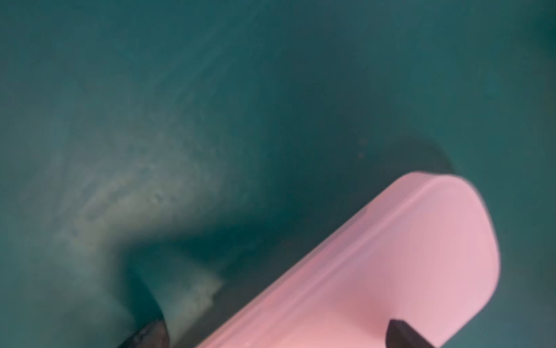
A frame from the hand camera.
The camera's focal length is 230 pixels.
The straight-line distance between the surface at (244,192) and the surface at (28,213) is 69 mm.
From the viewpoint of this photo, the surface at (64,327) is 79 mm away.
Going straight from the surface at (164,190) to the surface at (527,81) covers 164 mm.
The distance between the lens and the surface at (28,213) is 72 mm.
